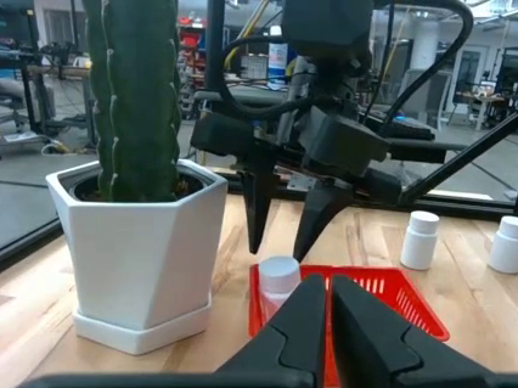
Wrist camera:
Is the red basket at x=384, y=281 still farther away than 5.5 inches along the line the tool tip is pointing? yes
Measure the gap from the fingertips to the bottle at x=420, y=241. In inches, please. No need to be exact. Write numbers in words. eighteen inches
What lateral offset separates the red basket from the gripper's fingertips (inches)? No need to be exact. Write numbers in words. three inches right
